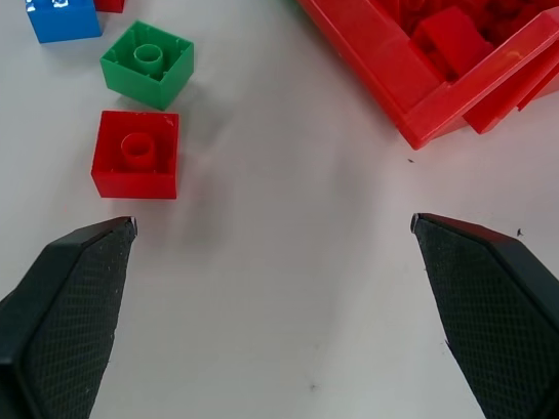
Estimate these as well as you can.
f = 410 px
Estimate the camera's range to the point at column 0, row 373. Roughly is fine. -> 5 cm
Tell me if the point at column 346, row 116 is beyond 10 cm from the camera. -> yes
How far is the point at column 432, row 204 from me, looking through this camera? Roughly is fine. -> 20 cm
